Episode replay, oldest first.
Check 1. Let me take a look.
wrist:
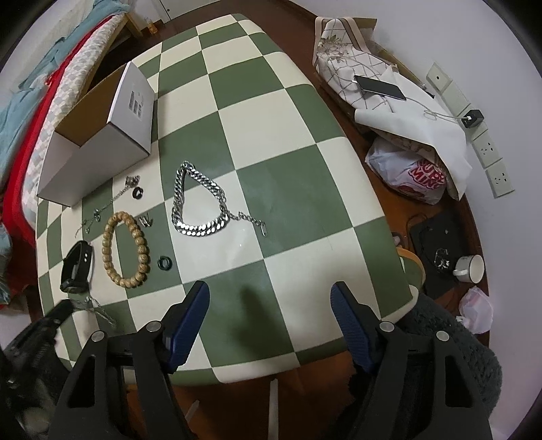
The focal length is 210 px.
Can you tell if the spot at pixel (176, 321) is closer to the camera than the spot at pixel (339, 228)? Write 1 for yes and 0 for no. 1
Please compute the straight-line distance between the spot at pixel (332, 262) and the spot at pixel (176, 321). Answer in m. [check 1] 0.122m
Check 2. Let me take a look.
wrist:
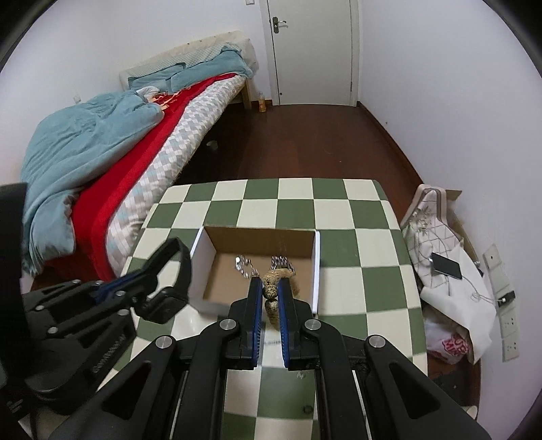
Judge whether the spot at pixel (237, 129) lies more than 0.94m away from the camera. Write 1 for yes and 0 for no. 1
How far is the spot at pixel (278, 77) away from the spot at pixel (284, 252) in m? 2.176m
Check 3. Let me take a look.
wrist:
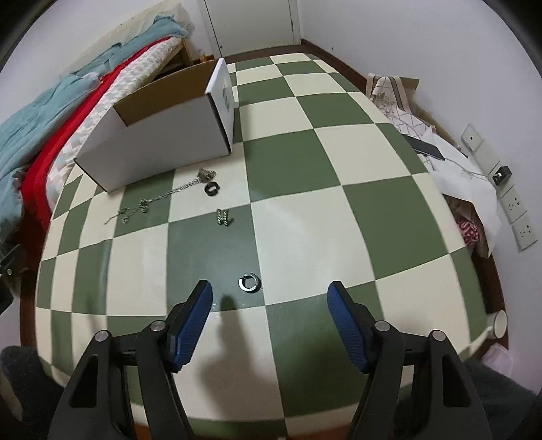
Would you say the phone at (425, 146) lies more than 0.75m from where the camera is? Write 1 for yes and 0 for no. 0
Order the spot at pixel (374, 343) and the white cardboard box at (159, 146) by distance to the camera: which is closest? the spot at pixel (374, 343)
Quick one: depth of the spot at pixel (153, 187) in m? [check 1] 0.189m
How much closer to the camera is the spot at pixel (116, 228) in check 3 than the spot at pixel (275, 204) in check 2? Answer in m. 0.255m
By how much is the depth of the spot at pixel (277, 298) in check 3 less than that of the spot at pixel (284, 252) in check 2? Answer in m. 0.214m
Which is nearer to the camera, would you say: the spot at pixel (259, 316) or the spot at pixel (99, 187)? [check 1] the spot at pixel (259, 316)
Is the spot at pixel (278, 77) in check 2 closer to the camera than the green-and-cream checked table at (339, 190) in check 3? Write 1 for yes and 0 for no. 0
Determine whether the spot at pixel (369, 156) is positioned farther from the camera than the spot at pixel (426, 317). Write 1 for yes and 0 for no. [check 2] 1
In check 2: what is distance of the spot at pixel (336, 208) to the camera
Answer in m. 0.414m
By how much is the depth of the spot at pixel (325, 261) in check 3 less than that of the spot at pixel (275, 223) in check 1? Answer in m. 0.029m
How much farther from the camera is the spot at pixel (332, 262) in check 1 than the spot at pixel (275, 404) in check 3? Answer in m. 0.058m
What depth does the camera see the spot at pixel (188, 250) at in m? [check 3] 0.158m
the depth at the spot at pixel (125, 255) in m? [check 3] 0.165m
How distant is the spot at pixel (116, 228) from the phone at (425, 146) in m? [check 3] 0.767m
